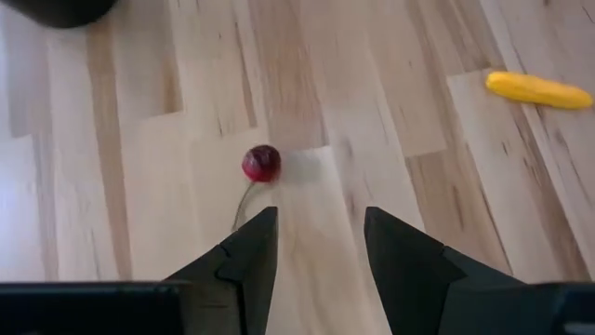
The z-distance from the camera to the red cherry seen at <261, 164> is 17.4 cm.
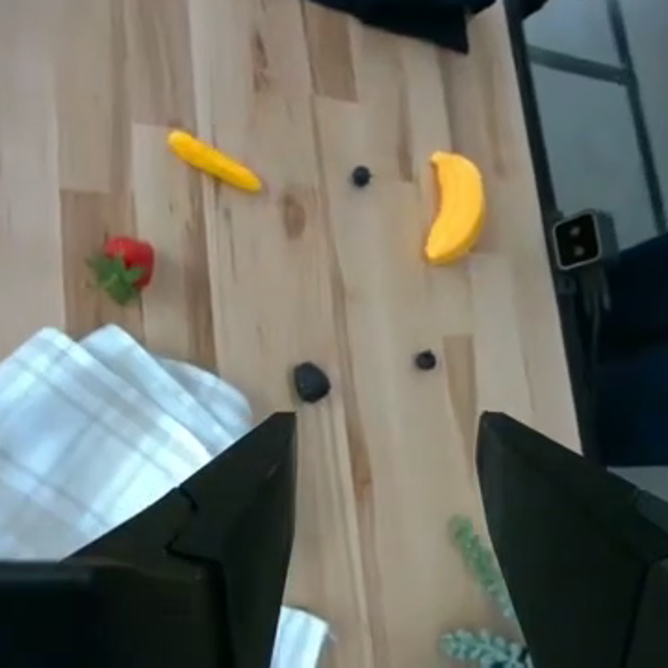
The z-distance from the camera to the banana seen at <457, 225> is 46.7 cm.
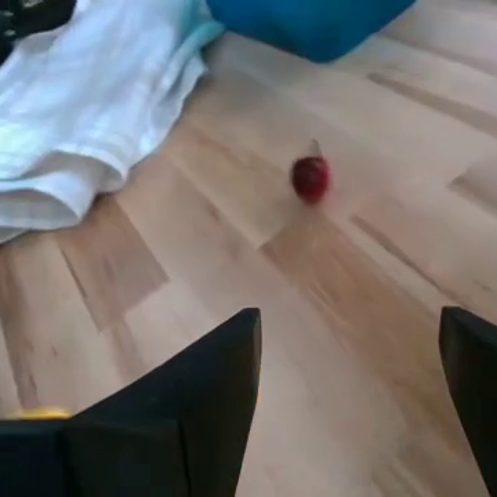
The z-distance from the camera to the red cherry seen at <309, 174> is 23.0 cm.
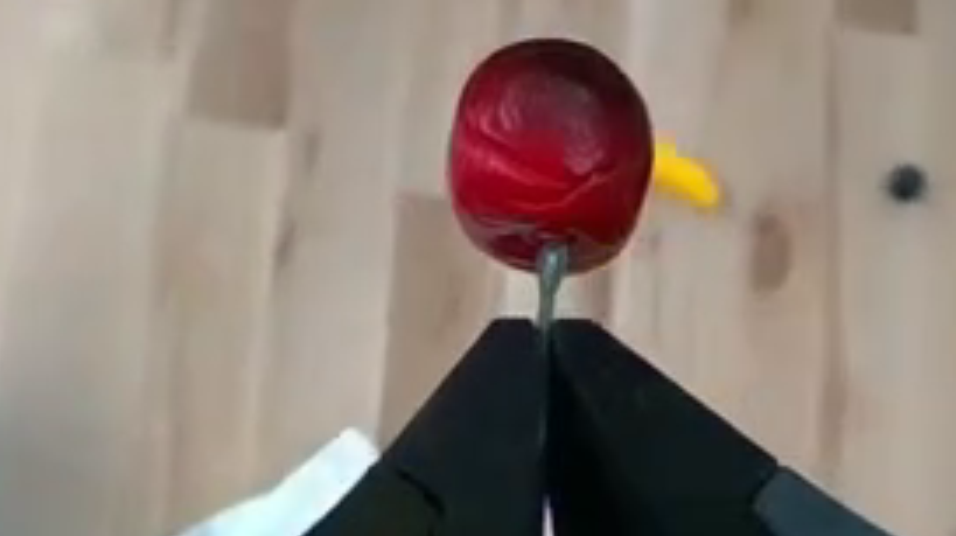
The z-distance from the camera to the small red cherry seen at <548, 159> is 10.8 cm.
